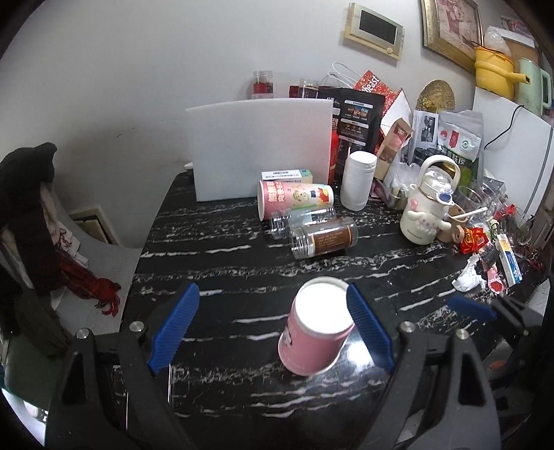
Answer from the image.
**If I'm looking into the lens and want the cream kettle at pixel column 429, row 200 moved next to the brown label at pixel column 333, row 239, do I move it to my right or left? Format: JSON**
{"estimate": "right"}

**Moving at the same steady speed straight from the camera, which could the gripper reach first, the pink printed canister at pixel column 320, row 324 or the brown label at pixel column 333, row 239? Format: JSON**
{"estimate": "the pink printed canister"}

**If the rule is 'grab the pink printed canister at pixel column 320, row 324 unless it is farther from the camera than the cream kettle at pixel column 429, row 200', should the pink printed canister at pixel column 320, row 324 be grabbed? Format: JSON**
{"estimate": "yes"}

